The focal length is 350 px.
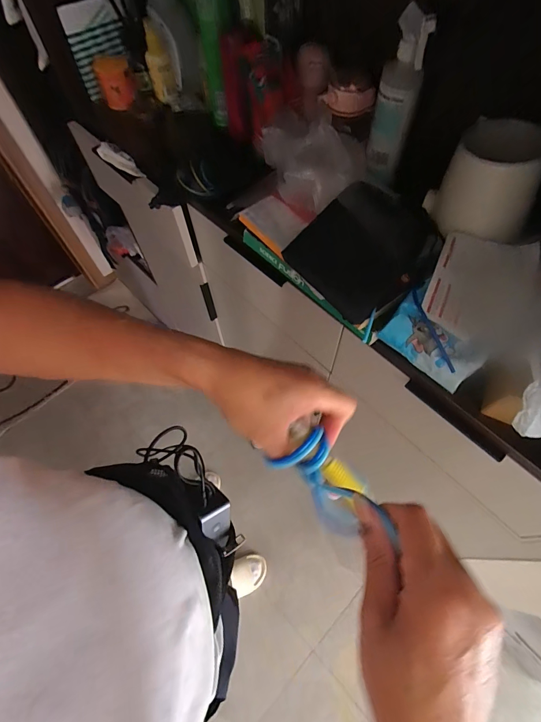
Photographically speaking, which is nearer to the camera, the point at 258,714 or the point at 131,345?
the point at 131,345

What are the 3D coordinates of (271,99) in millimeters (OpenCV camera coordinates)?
(3, -426, 577)

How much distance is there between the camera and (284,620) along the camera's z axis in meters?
1.215

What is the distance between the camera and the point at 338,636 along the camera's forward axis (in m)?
1.130

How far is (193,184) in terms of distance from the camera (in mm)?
635

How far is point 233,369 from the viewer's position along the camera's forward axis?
0.977 feet

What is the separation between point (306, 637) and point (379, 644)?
4.067ft

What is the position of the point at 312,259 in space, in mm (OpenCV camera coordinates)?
(57, -137, 471)

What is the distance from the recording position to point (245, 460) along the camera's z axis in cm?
148.2

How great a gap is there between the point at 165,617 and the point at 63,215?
158.6 cm

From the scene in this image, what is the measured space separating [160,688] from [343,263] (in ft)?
1.560

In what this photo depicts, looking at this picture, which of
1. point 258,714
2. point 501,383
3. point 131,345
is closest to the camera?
point 131,345

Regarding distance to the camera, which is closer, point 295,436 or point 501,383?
point 295,436

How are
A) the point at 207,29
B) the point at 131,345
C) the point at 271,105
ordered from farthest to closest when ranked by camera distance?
the point at 207,29, the point at 271,105, the point at 131,345

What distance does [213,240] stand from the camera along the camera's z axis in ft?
2.587

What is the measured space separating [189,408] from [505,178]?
1449mm

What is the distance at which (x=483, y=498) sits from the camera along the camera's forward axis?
524 mm

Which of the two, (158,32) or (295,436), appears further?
(158,32)

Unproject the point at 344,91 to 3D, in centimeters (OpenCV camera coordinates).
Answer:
(11.9, -42.6, 55.6)

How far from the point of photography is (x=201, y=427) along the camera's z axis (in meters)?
1.559

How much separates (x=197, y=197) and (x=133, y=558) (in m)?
0.576

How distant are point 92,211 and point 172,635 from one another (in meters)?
1.390

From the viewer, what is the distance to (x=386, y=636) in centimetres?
19.3
